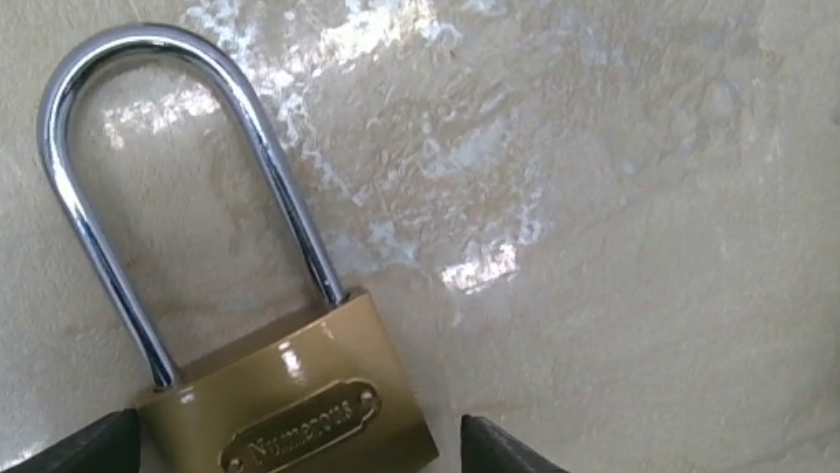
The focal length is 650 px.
Question: How far apart sideways are the gripper tips and the brass padlock @ (291,425), and in what direction? I need it in millimeters. Answer in JSON. Use signs: + is right.
Answer: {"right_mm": -1}

